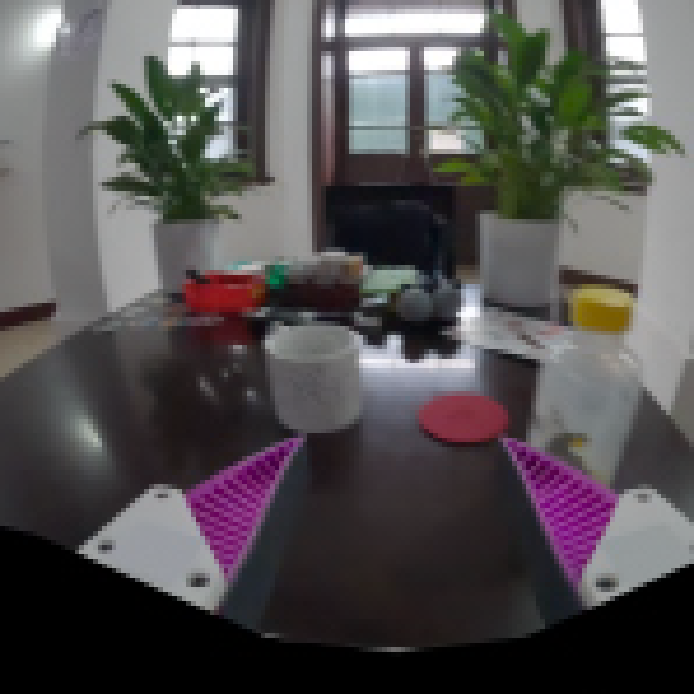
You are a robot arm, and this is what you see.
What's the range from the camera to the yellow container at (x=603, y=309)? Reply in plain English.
By my estimate, the yellow container at (x=603, y=309) is 7.5 in from the camera.
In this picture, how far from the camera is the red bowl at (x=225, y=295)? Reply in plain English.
The z-distance from the camera to the red bowl at (x=225, y=295) is 27.1 in.
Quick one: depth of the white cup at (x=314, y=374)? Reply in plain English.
By my estimate, the white cup at (x=314, y=374) is 14.1 in from the camera.
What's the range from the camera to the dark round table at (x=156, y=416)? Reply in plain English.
In this image, the depth of the dark round table at (x=156, y=416) is roughly 16.1 in.
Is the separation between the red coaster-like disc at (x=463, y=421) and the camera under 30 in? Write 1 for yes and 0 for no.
1
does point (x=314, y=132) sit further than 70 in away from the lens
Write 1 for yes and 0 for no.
1
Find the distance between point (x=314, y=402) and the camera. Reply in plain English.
The camera's distance to point (x=314, y=402) comes out to 14.6 in.
